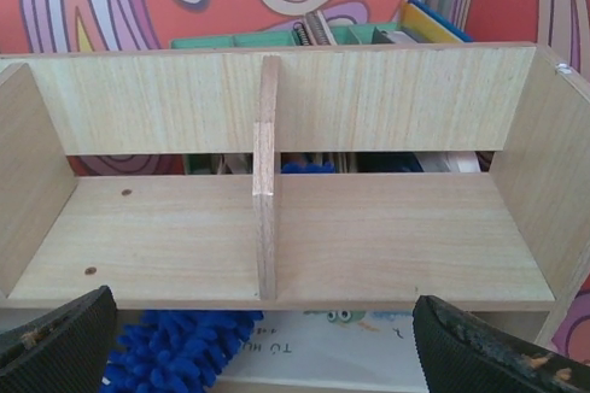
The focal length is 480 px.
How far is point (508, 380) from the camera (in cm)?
9.1
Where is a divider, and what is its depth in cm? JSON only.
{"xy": [266, 181], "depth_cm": 26.0}
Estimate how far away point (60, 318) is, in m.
0.114
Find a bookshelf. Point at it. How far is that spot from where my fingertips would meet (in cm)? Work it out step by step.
Where the fingertips would meet: pixel (263, 302), depth ≈ 14.9 cm
Bookshelf: pixel (504, 241), depth ≈ 34.7 cm
Forward = object depth - fingertip depth = 34.7 - 14.9 = 19.8 cm
Right of the fingertips ≈ 17.4 cm
Down from the fingertips ≈ -2.1 cm
Total distance = √(forward² + right² + down²) = √(19.8² + 17.4² + (-2.1)²) = 26.4 cm
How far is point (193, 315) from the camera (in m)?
0.359
